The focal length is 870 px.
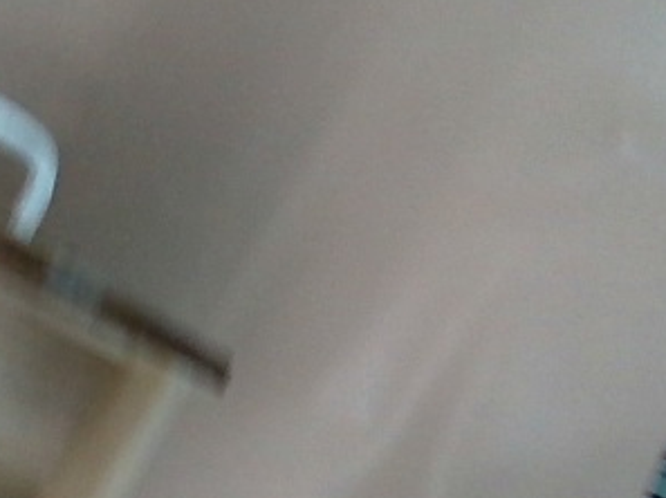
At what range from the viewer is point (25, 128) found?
0.427 meters

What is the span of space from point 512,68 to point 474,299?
0.490ft

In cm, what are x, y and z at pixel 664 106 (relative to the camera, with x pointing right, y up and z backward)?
(22.5, 9.7, -64.6)

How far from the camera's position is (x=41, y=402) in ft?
1.235

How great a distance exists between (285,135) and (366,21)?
0.080 m

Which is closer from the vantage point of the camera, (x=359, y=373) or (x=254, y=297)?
(x=254, y=297)

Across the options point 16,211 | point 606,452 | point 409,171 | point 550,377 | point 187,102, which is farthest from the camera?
point 606,452

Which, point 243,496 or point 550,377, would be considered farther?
point 550,377

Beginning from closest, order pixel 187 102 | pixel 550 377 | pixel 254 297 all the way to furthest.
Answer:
pixel 187 102 < pixel 254 297 < pixel 550 377

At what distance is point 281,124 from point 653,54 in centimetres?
28.2

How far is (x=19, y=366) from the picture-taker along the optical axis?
368mm

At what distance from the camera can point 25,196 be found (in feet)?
1.421

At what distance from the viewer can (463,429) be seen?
619 mm

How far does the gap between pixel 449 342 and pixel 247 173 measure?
0.629 ft

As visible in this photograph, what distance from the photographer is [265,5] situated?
478 millimetres

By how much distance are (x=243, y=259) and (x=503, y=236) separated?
188 mm

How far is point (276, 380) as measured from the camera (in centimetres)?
53.5

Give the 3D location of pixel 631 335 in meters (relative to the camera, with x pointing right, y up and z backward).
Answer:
(0.217, -0.065, -0.681)

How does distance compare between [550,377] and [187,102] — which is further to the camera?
[550,377]

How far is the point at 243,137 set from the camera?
1.603 ft

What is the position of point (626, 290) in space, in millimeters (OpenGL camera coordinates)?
(210, -31, -669)

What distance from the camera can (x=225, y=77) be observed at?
47.5 centimetres

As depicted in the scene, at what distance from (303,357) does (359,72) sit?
17.4cm
